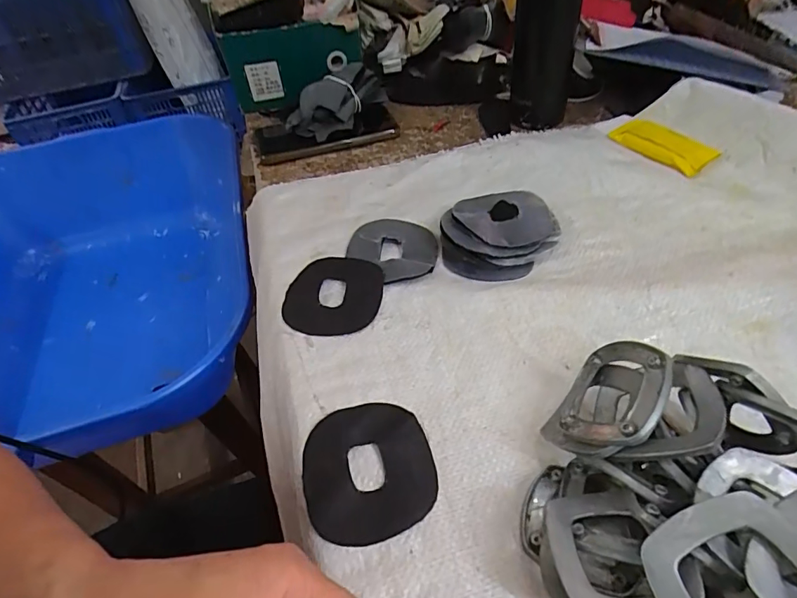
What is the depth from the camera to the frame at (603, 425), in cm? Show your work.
Edges: (652, 346), (580, 455)
Actual span parallel to the image plane ≈ 7.3 cm
Apparent span = √((652 - 580)² + (455 - 346)²) = 131 px
Focal length ≈ 470 px
Depth = focal length × actual span / apparent span = 470 × 7.3 / 131 = 26.2 cm
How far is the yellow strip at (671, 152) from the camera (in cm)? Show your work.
Edges: (618, 126), (706, 165)
Actual span parallel to the image plane ≈ 9.9 cm
Apparent span = √((706 - 618)² + (165 - 126)²) = 96 px
Depth = focal length × actual span / apparent span = 470 × 9.9 / 96 = 48.5 cm
